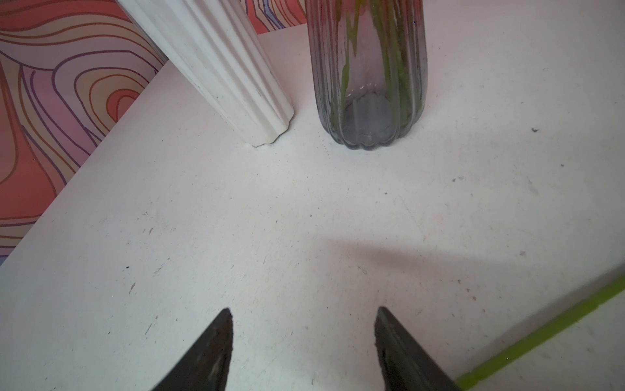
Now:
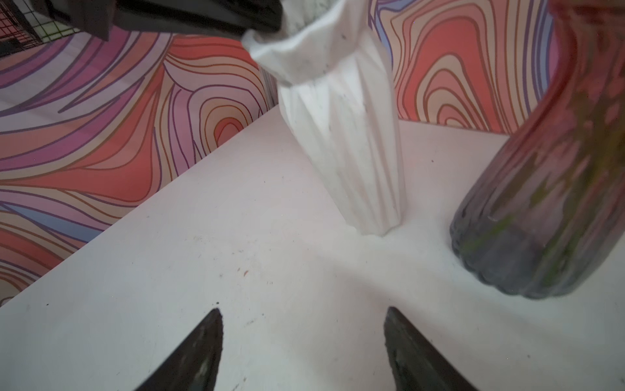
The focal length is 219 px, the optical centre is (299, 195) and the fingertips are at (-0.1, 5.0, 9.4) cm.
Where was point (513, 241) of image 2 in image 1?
[364, 101]
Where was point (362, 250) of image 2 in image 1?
[256, 164]
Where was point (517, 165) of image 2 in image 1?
[325, 20]
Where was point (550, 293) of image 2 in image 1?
[410, 124]
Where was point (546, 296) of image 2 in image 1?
[409, 128]
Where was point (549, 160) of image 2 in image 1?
out of view
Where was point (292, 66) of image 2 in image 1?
out of view
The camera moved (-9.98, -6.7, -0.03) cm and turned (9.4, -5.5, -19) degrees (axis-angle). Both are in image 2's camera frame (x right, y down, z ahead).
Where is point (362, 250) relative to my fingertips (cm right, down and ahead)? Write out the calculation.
Match in image 1: (256, 164)
Lens distortion: small
Without the rotation = (256, 164) rotated by (-9.4, 5.5, 19) degrees = (284, 191)
Shift in x = 284 - 362 = -78 px
Pixels from centre = 284 - 299 = -15 px
Depth = (focal length * move right - pixels from centre * move ahead) / shift = (219 * (-9.98) - (-15) * (-0.03)) / (-78) = (-2185.62 - 0.45) / (-78) = -2186.07 / (-78) = 28.0 cm
Right of the camera ≈ 8.1 cm
Down from the camera ≈ 6.6 cm
Offset = (right, down, depth) - fingertips = (8.1, 6.6, 28.0) - (-0.1, 5.0, 9.4) = (8.2, 1.6, 18.6) cm
Would closing now pinch that exact spot? no
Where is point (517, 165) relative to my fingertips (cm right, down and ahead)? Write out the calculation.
Match in image 1: (325, 20)
Lens distortion: small
Without the rotation = (325, 20) rotated by (-9.4, 5.5, 19) degrees = (389, 87)
Shift in x = 389 - 517 = -128 px
Pixels from centre = 389 - 299 = 90 px
Depth = (focal length * move right - pixels from centre * move ahead) / shift = (219 * (-9.98) - 90 * (-0.03)) / (-128) = (-2185.62 - (-2.7)) / (-128) = -2182.92 / (-128) = 17.1 cm
Right of the camera ≈ 17.1 cm
Down from the camera ≈ -2.2 cm
Offset = (right, down, depth) - fingertips = (17.1, -2.2, 17.1) - (-0.1, 5.0, 9.4) = (17.2, -7.2, 7.7) cm
Would closing now pinch that exact spot? no
